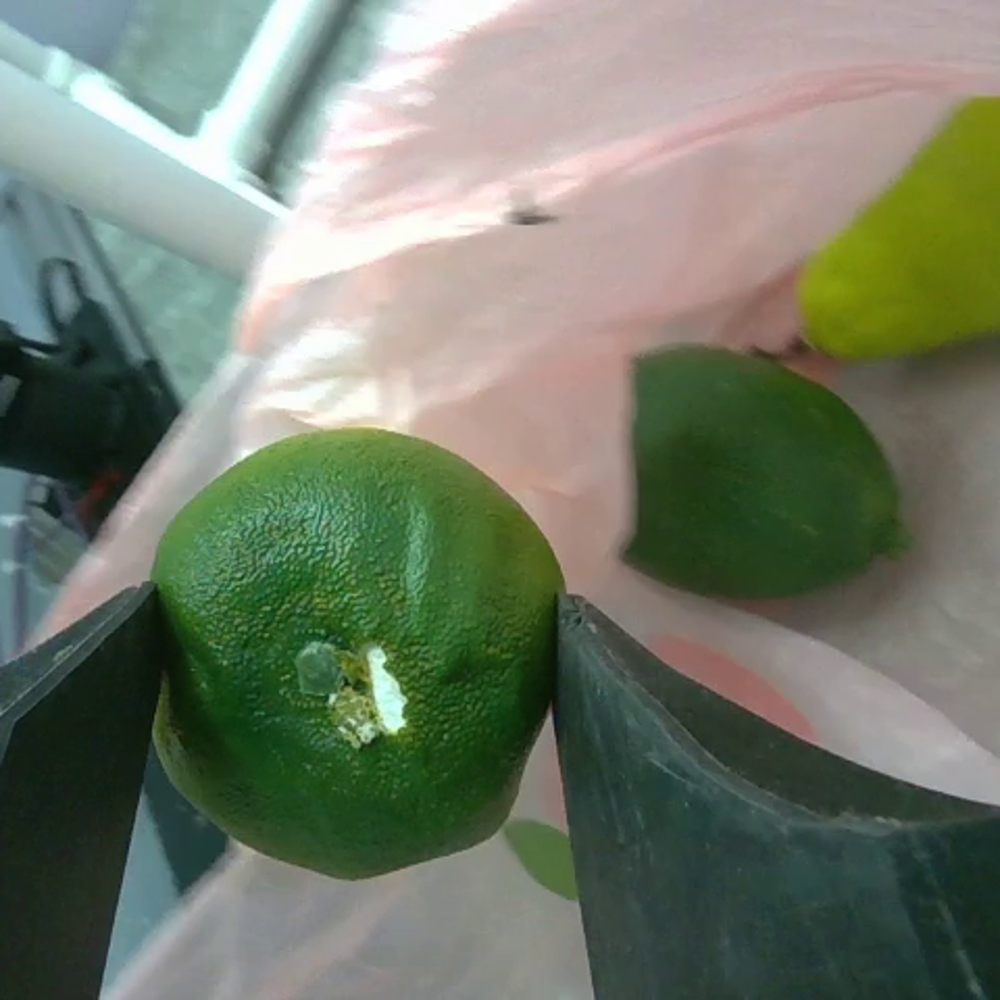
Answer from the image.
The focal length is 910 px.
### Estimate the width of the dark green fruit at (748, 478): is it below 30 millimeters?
Nope

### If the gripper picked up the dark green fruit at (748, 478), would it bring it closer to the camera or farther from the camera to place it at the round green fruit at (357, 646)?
Closer

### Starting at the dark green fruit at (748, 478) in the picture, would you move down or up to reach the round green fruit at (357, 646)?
Down

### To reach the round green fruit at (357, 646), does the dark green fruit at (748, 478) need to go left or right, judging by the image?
Left

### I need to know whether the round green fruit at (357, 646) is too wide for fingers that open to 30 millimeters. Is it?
Yep

